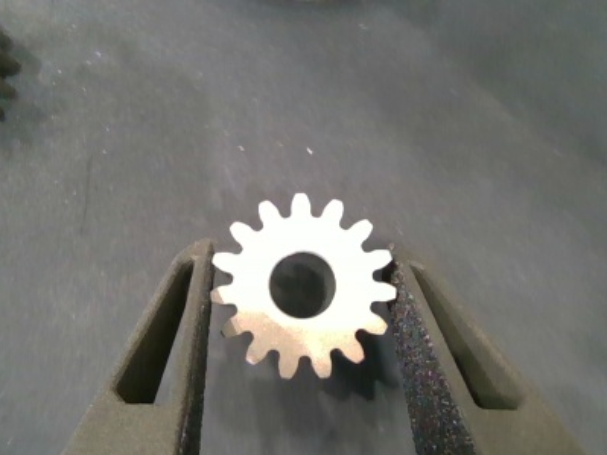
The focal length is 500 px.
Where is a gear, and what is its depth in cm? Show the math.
Position in the image: (309, 236)
Edge pixels: (299, 193), (305, 355)
Apparent size = √((305 − 299)² + (355 − 193)²) = 162 px
True size ≈ 3.9 cm
Distance from the camera = focal length × true size ÷ apparent size = 500 × 3.9 ÷ 162 = 12.0 cm
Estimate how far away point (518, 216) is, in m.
0.15
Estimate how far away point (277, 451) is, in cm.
15.0
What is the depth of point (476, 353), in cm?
8.9
